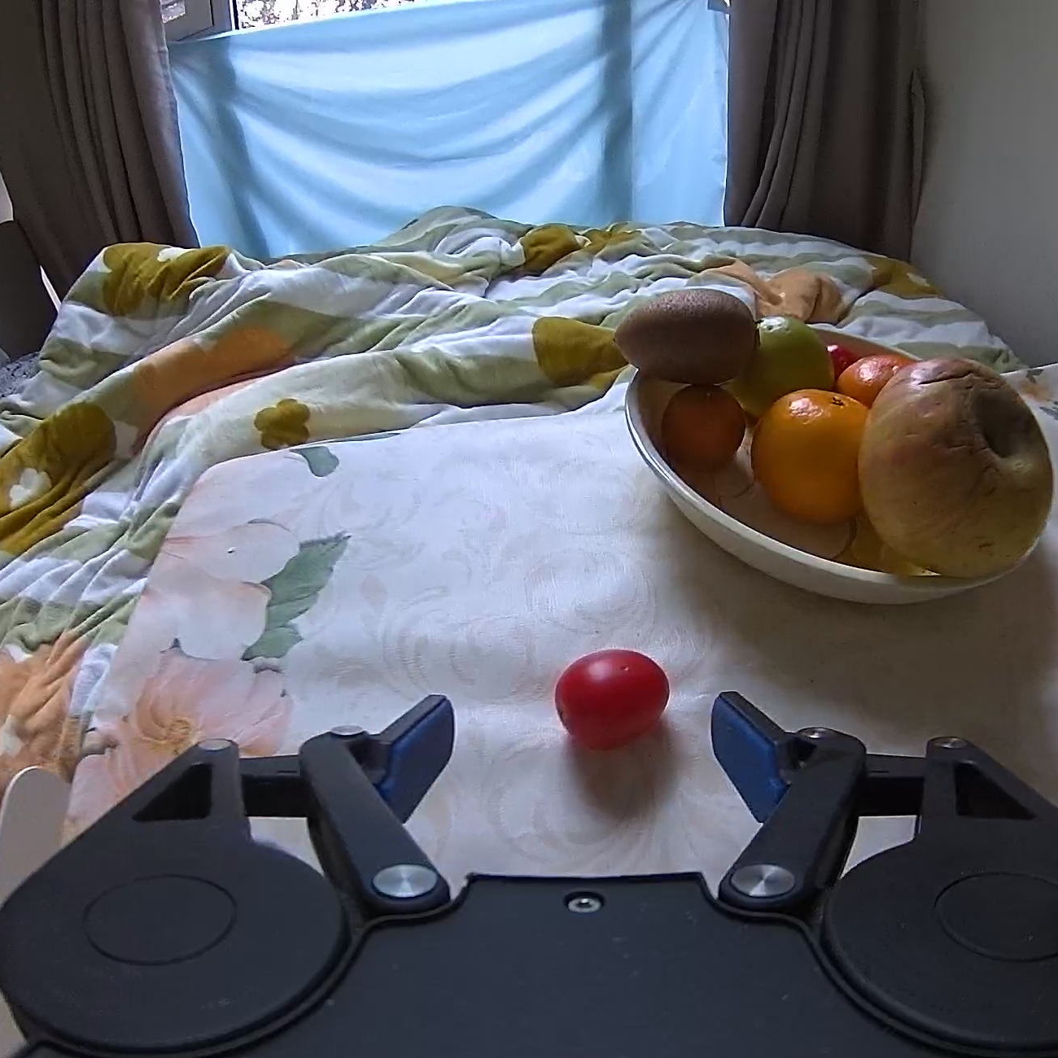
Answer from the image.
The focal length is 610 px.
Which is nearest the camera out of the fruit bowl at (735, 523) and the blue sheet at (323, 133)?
the fruit bowl
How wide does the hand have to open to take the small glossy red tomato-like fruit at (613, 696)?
33 millimetres
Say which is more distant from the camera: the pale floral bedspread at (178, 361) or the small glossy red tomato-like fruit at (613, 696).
the pale floral bedspread
